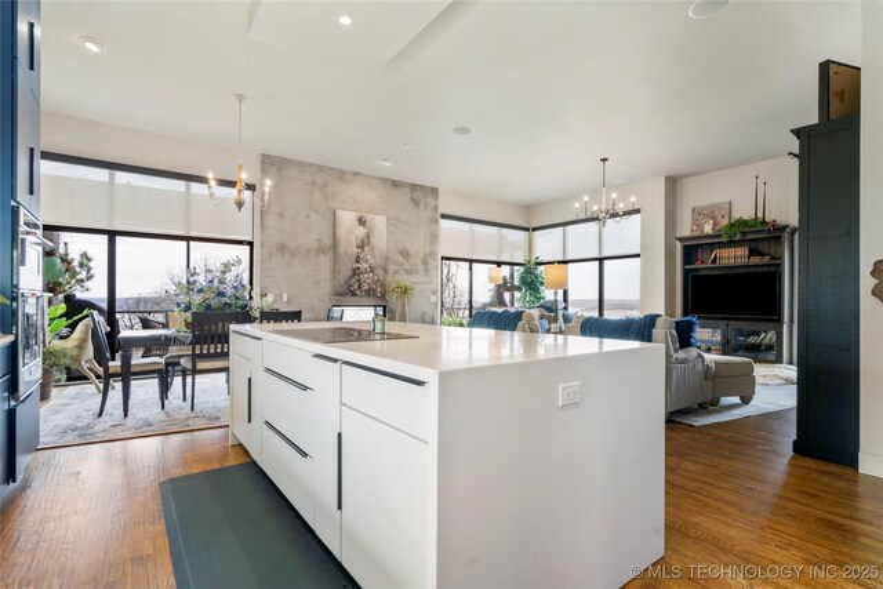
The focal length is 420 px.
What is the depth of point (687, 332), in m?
4.02
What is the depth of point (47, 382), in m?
4.32
